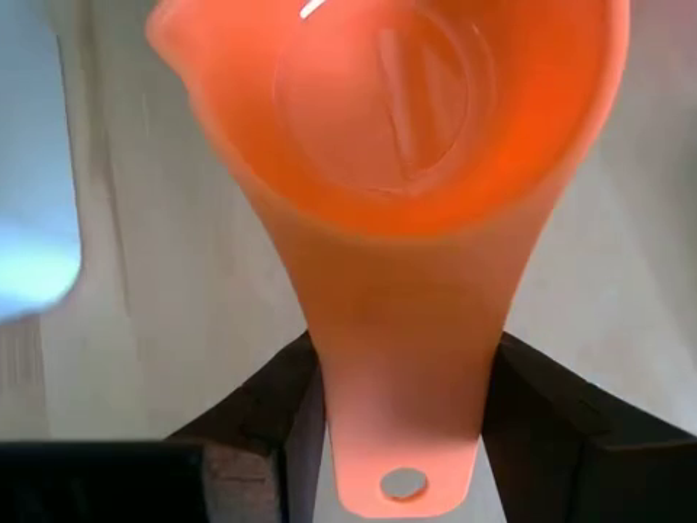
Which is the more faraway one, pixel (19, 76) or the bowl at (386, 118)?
Pixel (19, 76) is the farther one.

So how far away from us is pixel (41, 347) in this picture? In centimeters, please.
Around 22.0 centimeters.

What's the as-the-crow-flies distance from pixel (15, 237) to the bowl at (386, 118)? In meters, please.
I get 0.161 meters.

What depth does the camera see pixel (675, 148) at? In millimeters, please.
I'd say 212 millimeters.

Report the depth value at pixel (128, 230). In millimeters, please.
Roughly 231 millimeters.

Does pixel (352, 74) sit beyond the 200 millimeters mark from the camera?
no

